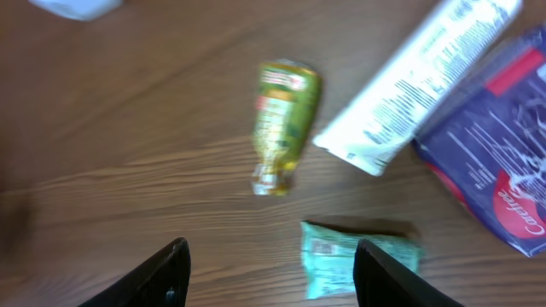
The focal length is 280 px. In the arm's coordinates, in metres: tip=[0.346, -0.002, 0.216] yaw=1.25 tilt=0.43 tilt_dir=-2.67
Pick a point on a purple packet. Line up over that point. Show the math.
Purple packet: at (480, 141)
Spot straight below the gripper: (333, 159)
Offset right in the picture ≈ 0.113 m
Offset up in the picture ≈ 0.028 m
Picture right, in the arm's axes = (cos(yaw), sin(yaw)) = (cos(1.25), sin(1.25)) = (0.315, 0.949)
Picture up, in the arm's axes = (-sin(yaw), cos(yaw)) = (-0.949, 0.315)
Move = offset right · picture right + offset up · picture up = 0.113 · (0.315, 0.949) + 0.028 · (-0.949, 0.315) = (0.009, 0.116) m
Goal = tip + move = (0.346, -0.002) + (0.009, 0.116) = (0.355, 0.114) m
Distance to move = √(0.009² + 0.116²) = 0.116 m
Lined up before the move (within 0.02 m)? 0.116 ≥ 0.02, so no
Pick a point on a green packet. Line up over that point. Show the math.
Green packet: at (328, 246)
Spot straight below the gripper: (333, 159)
Offset right in the picture ≈ -0.001 m
Offset up in the picture ≈ -0.090 m
Picture right, in the arm's axes = (cos(yaw), sin(yaw)) = (cos(1.25), sin(1.25)) = (0.315, 0.949)
Picture up, in the arm's axes = (-sin(yaw), cos(yaw)) = (-0.949, 0.315)
Move = offset right · picture right + offset up · picture up = -0.001 · (0.315, 0.949) + (-0.090) · (-0.949, 0.315) = (0.085, -0.029) m
Goal = tip + move = (0.346, -0.002) + (0.085, -0.029) = (0.431, -0.031) m
Distance to move = √(0.085² + (-0.029)²) = 0.090 m
Lined up before the move (within 0.02 m)? 0.090 ≥ 0.02, so no
